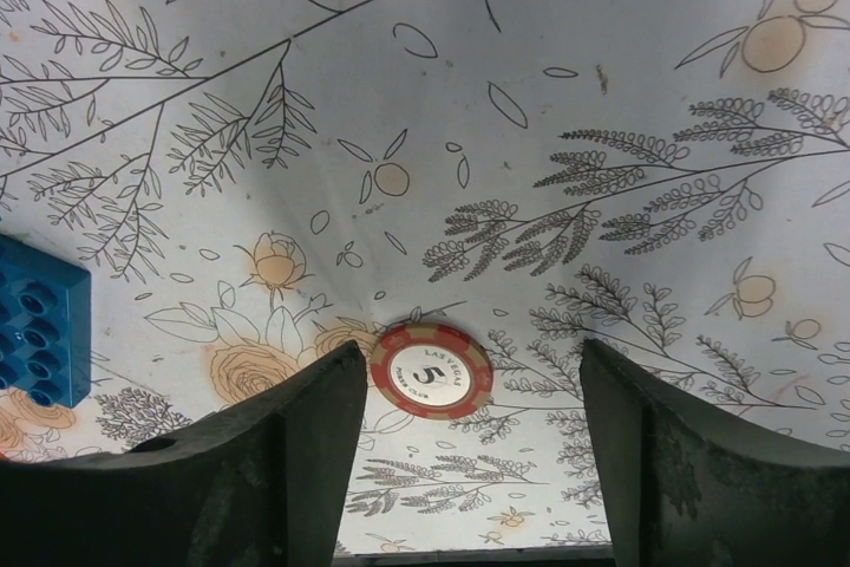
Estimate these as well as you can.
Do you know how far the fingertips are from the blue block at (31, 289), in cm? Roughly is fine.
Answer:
14
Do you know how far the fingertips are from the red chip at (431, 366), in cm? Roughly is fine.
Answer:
2
